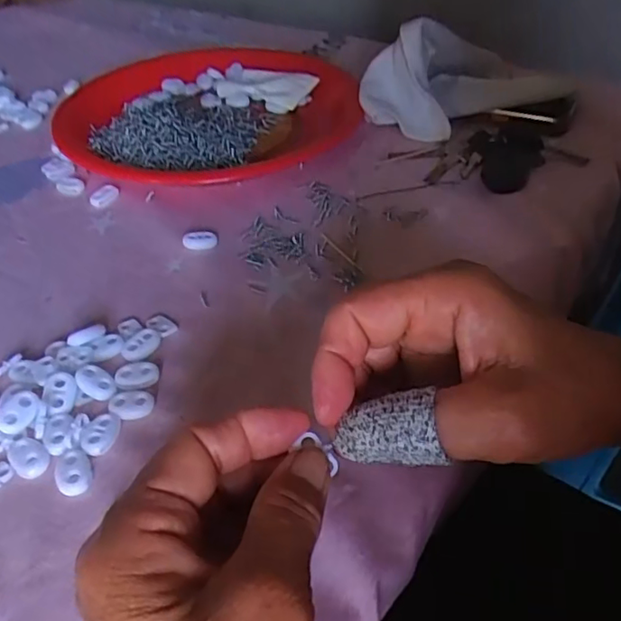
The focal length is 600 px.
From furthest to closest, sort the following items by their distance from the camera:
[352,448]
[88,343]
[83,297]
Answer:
1. [83,297]
2. [88,343]
3. [352,448]

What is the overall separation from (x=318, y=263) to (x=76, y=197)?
198mm

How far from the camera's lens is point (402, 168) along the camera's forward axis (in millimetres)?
471

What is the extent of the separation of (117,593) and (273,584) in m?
0.041

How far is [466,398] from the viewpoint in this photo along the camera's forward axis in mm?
200

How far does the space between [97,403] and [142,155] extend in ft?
0.743

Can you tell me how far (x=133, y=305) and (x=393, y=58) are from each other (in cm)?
29.0

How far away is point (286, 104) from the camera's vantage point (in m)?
0.527

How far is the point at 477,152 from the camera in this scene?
0.472 metres

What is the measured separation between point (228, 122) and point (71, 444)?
31.8cm

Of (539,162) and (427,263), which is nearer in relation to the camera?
(427,263)

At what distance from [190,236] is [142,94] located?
0.244 m

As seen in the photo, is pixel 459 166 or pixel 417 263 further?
pixel 459 166

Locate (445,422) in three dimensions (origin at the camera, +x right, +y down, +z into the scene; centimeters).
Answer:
(4.5, 3.7, 19.9)

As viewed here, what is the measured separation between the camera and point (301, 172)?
0.451 m

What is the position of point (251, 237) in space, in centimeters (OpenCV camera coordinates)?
(-4.0, -4.9, 40.2)

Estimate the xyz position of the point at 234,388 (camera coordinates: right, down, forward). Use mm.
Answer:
(-39, 40, 303)

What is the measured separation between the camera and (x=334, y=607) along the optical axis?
0.741 feet

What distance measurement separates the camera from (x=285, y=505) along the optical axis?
0.611 feet

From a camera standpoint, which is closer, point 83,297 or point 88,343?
point 88,343

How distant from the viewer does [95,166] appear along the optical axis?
44.3cm

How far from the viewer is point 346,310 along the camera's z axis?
21.8 centimetres

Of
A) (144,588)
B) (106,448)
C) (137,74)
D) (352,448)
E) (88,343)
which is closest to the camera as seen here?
(144,588)
